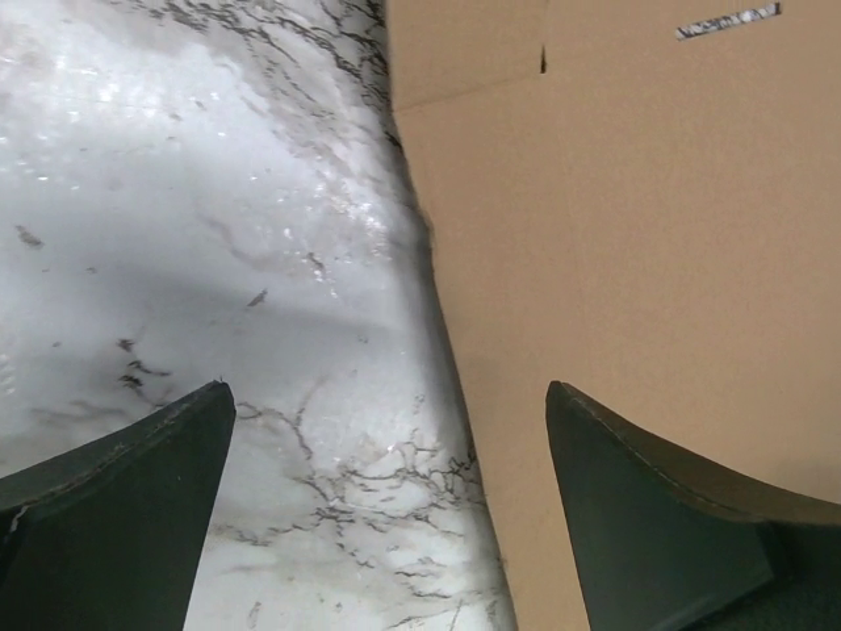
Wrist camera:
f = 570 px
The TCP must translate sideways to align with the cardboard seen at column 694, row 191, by 11.9 centimeters to the right.
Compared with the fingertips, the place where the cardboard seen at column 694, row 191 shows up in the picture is higher.
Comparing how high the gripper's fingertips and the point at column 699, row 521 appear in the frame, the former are higher.
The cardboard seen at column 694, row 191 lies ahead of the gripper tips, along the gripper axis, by 10.2 centimeters.
